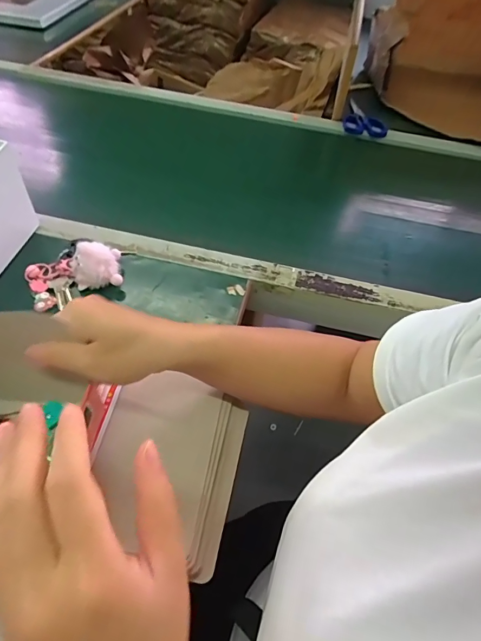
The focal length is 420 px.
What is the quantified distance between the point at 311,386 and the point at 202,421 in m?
0.105

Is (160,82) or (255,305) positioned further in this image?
(160,82)

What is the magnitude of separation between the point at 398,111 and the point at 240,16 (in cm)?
158.3

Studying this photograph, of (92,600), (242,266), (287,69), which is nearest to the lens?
(92,600)

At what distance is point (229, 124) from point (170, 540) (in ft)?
2.776

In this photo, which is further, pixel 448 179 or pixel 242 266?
pixel 448 179

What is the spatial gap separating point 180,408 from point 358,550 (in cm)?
21.8

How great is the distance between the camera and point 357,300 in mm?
523

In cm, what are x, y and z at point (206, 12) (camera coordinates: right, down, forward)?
(-16.2, -145.4, 196.9)

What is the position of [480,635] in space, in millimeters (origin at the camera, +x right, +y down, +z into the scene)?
(93, 123, 162)

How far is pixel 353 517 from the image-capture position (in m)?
0.229

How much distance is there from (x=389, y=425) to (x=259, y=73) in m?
1.207

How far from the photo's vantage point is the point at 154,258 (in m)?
0.541

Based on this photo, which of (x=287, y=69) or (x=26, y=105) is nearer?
(x=26, y=105)

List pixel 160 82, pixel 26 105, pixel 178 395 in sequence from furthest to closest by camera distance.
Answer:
pixel 160 82 > pixel 26 105 > pixel 178 395

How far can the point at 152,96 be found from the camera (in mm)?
866

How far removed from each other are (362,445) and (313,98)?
43.50 inches

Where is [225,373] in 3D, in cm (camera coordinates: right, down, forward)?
(-1.3, 4.5, 35.6)

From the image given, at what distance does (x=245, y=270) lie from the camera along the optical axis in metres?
0.543

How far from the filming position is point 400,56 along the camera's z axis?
911mm

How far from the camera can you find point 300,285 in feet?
1.756

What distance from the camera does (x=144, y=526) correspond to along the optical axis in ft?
0.655

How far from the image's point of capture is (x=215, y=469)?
36.0cm
